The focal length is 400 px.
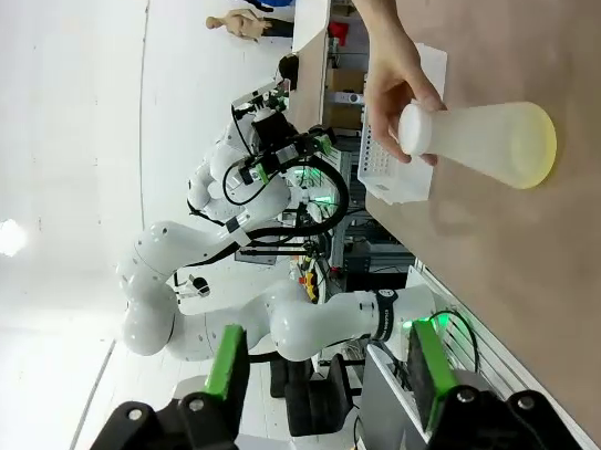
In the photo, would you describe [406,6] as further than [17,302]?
No

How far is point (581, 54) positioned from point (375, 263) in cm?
189.2

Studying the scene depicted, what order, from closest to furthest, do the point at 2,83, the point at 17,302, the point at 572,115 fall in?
the point at 572,115, the point at 2,83, the point at 17,302

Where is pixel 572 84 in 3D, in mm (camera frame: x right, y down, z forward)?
(291, -154, 343)

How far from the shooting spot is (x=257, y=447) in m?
1.33

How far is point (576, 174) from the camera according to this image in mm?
349

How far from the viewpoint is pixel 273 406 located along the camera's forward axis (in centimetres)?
309.6

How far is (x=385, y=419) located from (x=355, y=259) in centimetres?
111.4

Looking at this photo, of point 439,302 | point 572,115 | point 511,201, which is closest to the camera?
point 572,115

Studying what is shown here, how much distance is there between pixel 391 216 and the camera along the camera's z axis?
0.86m

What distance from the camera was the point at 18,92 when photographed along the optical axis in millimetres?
3540

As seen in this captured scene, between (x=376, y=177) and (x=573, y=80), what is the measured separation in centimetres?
50.6

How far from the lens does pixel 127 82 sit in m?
3.83

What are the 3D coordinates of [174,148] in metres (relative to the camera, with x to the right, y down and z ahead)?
(-1.379, -0.837, 4.195)

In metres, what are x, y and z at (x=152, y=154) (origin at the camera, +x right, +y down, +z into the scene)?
(-1.622, -0.778, 4.149)

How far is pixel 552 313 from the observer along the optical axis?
37.7 cm

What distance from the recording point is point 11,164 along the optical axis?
3755 mm

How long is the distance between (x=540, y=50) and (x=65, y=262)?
494.8cm

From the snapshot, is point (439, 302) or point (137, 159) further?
point (137, 159)

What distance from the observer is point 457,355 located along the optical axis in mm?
800

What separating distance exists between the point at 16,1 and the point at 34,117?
1445 mm

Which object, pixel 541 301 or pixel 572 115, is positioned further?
pixel 541 301

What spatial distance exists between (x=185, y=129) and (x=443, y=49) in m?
3.90
